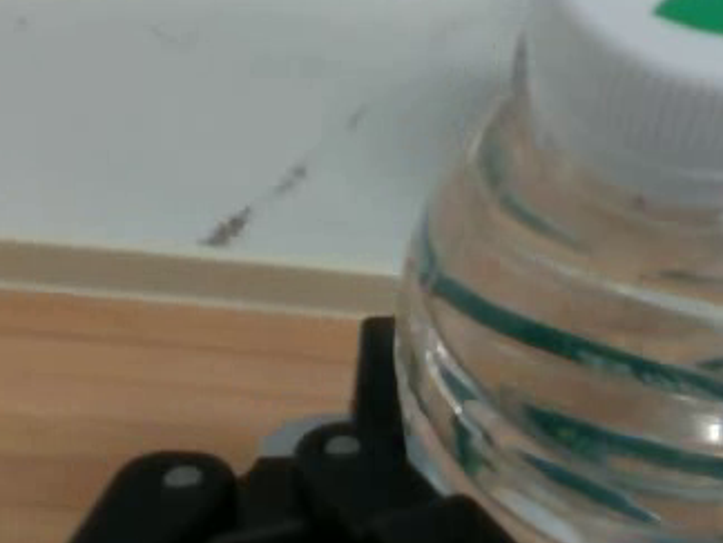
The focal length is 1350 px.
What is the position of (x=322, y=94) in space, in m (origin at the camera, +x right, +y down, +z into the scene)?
(-0.011, -0.049, 0.369)

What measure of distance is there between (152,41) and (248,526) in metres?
0.256

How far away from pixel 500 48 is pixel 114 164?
0.368 ft

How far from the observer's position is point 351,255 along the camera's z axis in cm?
34.7

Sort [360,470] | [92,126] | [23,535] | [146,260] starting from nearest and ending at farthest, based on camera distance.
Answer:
[360,470] → [23,535] → [146,260] → [92,126]

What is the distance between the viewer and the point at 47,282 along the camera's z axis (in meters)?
0.321

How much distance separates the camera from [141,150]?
0.359 meters

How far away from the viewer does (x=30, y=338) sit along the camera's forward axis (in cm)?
31.1

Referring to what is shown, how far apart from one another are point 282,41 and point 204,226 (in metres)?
0.063

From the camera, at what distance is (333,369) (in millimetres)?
309

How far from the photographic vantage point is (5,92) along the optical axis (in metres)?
0.366

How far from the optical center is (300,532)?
13.7 cm

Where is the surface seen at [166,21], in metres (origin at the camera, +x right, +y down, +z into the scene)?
(-0.055, -0.071, 0.378)

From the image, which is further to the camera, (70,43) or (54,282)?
(70,43)

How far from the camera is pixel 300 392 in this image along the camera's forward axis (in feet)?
1.003

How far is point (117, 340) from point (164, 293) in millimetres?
17

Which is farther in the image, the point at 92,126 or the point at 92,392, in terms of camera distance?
the point at 92,126

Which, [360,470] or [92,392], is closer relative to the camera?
[360,470]

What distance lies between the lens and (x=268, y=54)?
1.228 ft

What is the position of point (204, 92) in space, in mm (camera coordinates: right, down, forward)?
(-43, -49, 368)

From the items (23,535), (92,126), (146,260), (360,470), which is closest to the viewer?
(360,470)

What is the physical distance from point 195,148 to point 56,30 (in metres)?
0.056

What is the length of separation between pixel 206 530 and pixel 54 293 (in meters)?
0.193
